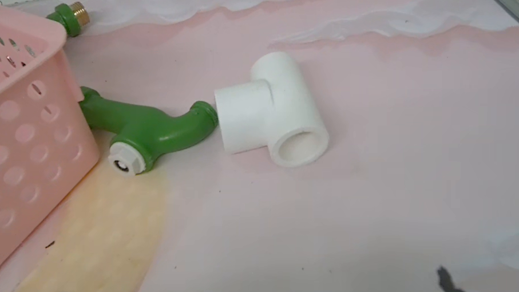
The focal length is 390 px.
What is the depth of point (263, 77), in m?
0.24
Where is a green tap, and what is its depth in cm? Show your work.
Pixel: (153, 134)
Edge pixels: (141, 173), (149, 106)
Apparent size = √((149 − 141)² + (173 − 106)²) = 67 px
True size ≈ 4.0 cm
Depth = focal length × true size / apparent size = 390 × 4.0 / 67 = 23.3 cm
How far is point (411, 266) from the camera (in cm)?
18.5
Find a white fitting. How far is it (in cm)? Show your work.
Pixel: (268, 113)
Edge pixels: (222, 137), (312, 98)
Apparent size = √((312 − 222)² + (137 − 98)²) = 98 px
True size ≈ 5.7 cm
Depth = focal length × true size / apparent size = 390 × 5.7 / 98 = 22.7 cm
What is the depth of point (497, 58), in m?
0.28
